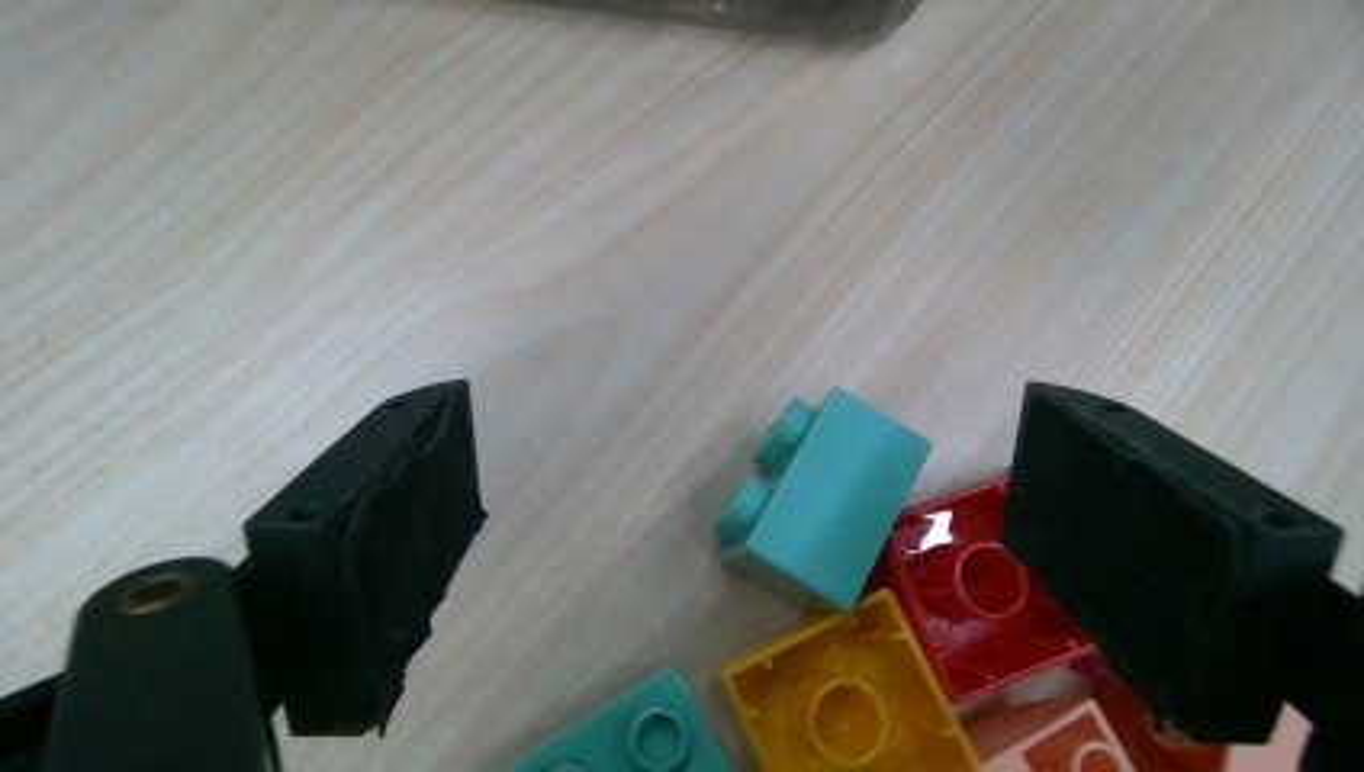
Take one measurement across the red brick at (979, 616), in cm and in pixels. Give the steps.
Real size ≈ 3.2 cm
Edge pixels: (923, 504), (1011, 679)
Apparent size = √((1011 − 923)² + (679 − 504)²) = 196 px
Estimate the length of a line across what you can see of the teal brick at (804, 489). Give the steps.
Real size ≈ 2.7 cm
Edge pixels: (753, 460), (885, 535)
Apparent size = √((885 − 753)² + (535 − 460)²) = 152 px
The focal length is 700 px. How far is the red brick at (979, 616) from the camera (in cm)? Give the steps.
Depth = focal length × real size / apparent size = 700 × 3.2 / 196 = 11.4 cm
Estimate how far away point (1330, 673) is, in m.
0.06
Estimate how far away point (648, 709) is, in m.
0.11
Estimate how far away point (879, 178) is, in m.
0.17
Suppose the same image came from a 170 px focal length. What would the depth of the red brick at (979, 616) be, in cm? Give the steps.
Depth = focal length × real size / apparent size = 170 × 3.2 / 196 = 2.8 cm
